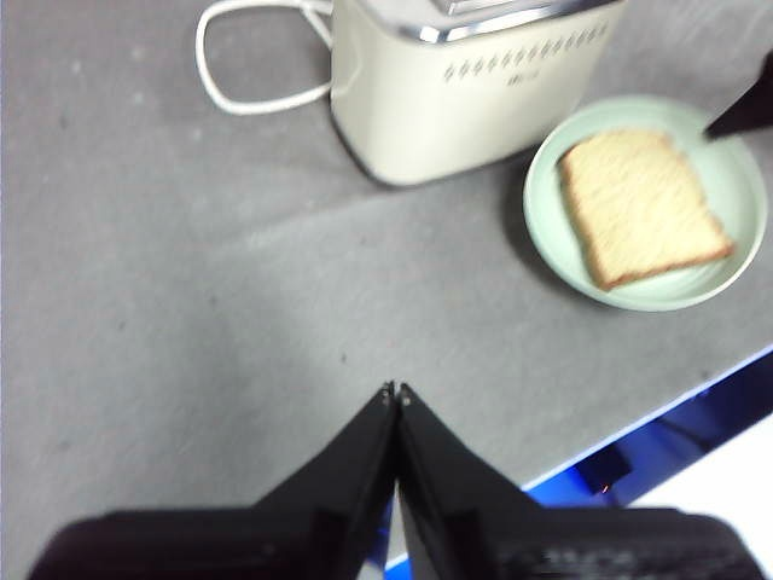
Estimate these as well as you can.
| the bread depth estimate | 20in |
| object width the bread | 5in |
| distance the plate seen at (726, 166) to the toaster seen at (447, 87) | 12in |
